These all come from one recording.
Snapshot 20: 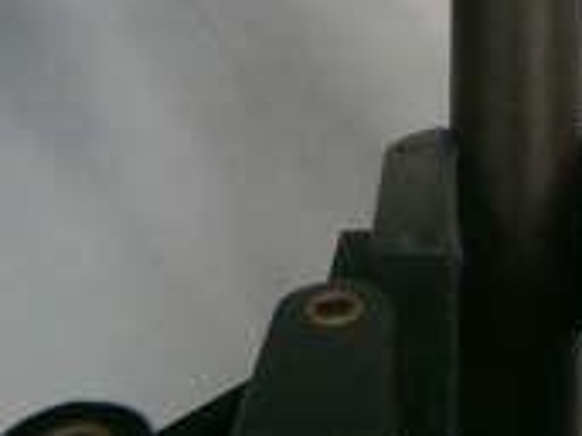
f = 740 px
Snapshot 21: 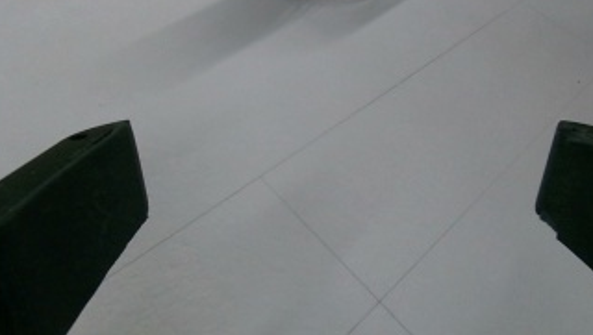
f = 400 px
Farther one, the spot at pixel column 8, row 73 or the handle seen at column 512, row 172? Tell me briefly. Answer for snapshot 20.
It would be the spot at pixel column 8, row 73.
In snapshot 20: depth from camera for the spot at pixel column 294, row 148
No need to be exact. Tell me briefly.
Depth: 22 centimetres.
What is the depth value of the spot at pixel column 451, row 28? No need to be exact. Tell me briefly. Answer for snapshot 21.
It's 32 centimetres away.
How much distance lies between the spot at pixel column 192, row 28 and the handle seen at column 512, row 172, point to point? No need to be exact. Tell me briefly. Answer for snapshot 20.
18 centimetres
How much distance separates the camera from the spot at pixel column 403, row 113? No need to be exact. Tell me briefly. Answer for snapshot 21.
The spot at pixel column 403, row 113 sits about 27 centimetres away.
